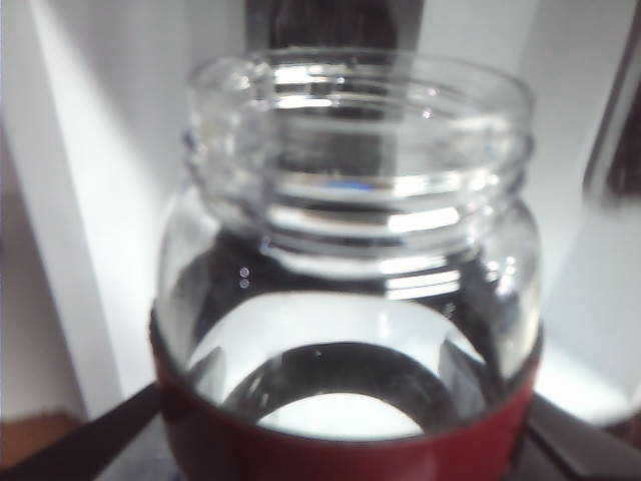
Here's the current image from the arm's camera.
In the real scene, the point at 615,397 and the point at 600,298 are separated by 6.0 cm, point to point.
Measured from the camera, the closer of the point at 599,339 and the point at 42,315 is the point at 599,339.
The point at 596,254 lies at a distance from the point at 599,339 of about 5.1 cm.
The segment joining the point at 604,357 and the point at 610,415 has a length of 3.0 cm.
